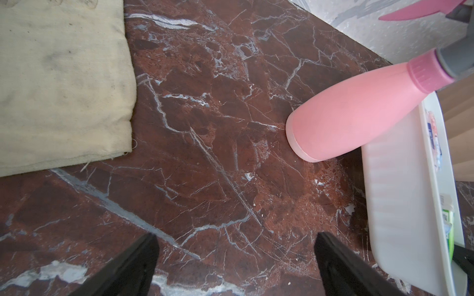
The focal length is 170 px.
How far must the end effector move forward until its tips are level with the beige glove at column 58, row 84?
106 millimetres
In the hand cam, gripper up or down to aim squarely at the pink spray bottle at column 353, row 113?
up
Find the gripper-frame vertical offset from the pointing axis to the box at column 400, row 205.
down by 37 millimetres
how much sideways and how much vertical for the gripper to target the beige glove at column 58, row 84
left by 171 millimetres, then up by 66 millimetres
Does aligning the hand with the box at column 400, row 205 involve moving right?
yes
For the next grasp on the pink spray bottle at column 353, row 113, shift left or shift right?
right
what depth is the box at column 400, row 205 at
168 millimetres
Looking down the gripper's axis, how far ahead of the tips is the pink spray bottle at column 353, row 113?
94 millimetres
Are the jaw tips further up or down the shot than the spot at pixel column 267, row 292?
up
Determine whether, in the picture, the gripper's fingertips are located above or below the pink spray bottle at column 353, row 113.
below
